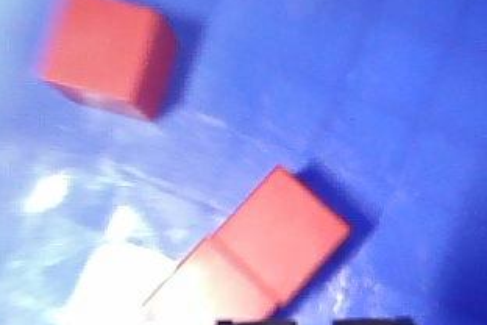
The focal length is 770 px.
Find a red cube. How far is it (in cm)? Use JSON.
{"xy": [110, 55], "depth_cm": 29.8}
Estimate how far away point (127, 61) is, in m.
0.298
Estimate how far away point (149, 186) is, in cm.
32.1
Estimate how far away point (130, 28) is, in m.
0.300
